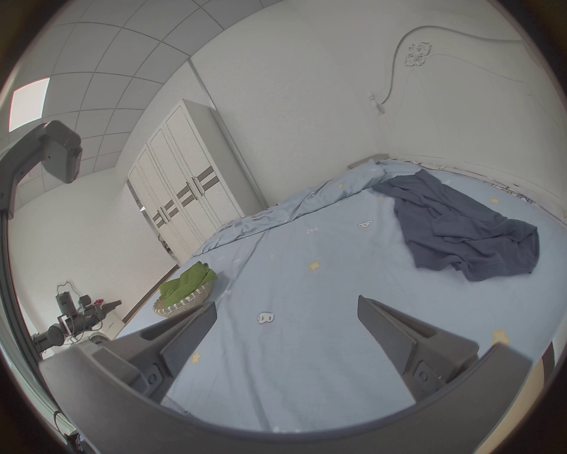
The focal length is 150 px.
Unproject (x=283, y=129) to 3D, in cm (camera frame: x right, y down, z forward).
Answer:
(1.6, -115.4, 160.7)

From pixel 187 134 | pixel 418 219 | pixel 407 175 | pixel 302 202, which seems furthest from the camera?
pixel 187 134

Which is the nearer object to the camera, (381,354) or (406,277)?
(381,354)

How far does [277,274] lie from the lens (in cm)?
49.0

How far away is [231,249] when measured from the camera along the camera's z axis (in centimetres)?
94.4

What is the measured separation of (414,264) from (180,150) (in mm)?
2052

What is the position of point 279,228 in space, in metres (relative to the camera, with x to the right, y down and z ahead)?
(-0.016, 0.006, 0.868)

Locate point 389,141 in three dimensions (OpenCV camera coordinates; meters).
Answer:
(0.882, -0.710, 1.005)

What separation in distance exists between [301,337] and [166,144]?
2155 millimetres

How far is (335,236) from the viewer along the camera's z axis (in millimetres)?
526

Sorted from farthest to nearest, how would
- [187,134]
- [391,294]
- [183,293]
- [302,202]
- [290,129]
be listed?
1. [290,129]
2. [187,134]
3. [302,202]
4. [183,293]
5. [391,294]

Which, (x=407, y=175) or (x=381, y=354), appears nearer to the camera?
(x=381, y=354)

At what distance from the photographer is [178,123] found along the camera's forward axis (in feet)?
4.14

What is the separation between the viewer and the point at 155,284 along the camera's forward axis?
218.6 centimetres

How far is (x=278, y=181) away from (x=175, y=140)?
1.33 meters

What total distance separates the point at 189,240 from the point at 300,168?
5.868 feet

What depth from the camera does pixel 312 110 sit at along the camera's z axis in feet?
4.75

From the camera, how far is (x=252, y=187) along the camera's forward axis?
1.99 m

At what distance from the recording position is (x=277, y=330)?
29.7cm

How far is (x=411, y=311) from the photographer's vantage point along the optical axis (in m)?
0.19

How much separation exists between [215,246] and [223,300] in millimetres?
773

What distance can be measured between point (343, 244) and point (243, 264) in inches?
17.17

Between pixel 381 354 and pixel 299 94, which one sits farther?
pixel 299 94
